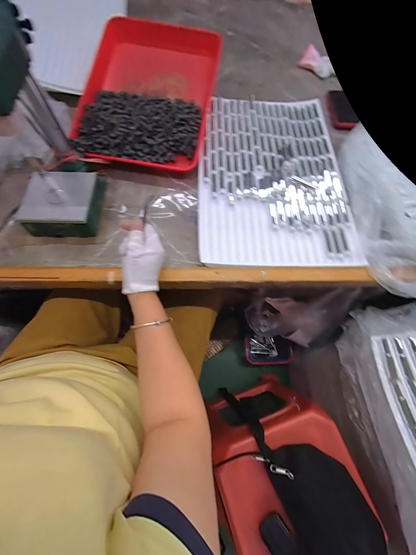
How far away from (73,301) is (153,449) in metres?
0.345

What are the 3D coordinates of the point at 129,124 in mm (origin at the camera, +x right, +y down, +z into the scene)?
(-184, -358, 538)

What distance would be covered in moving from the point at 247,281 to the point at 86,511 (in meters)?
0.342

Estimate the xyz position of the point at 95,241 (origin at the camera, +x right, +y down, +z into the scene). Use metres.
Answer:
(-0.224, -0.071, 0.454)

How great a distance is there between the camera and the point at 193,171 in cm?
50.8

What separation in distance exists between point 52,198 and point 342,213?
0.581 metres

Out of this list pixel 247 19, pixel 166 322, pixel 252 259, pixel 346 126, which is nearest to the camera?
pixel 166 322

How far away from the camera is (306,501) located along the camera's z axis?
0.454 m

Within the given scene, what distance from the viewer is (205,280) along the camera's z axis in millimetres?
412

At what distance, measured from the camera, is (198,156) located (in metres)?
0.513

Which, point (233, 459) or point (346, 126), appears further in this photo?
point (346, 126)

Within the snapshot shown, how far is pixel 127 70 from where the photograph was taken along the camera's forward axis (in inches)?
23.00

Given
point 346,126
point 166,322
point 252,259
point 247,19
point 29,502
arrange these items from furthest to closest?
point 247,19, point 346,126, point 252,259, point 166,322, point 29,502

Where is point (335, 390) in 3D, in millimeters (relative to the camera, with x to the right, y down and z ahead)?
(406, 360, 721)

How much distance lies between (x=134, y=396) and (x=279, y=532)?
0.398 metres

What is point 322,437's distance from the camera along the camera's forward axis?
501 millimetres

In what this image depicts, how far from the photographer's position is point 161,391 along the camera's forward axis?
311 millimetres

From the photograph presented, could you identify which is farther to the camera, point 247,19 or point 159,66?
point 247,19

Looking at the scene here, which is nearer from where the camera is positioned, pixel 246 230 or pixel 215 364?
pixel 246 230

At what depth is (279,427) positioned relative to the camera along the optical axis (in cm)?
51.7

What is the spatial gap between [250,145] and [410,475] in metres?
0.736

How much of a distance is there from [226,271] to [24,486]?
1.142 feet

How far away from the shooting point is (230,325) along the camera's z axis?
1079mm
